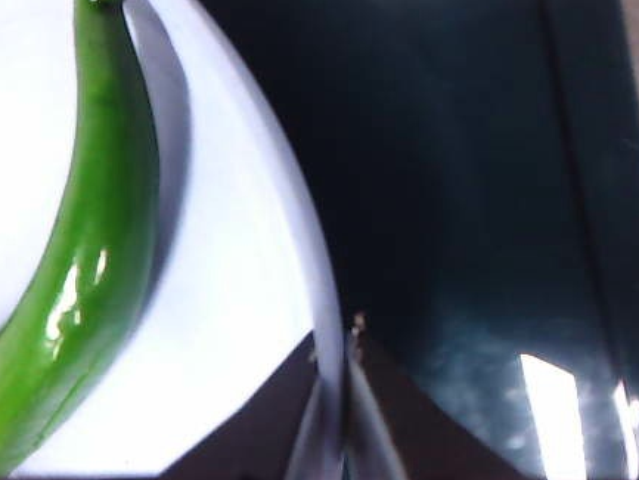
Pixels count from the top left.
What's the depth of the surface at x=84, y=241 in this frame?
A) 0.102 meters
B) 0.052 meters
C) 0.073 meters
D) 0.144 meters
D)
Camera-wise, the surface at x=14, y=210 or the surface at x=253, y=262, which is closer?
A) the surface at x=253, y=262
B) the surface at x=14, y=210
A)
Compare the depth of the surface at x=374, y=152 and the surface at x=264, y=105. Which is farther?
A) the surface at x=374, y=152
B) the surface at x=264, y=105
A)
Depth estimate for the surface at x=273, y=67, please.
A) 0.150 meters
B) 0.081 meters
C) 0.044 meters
A)
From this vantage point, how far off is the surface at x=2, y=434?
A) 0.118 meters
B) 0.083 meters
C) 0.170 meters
C)
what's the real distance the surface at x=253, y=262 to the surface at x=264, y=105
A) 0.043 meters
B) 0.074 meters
A)
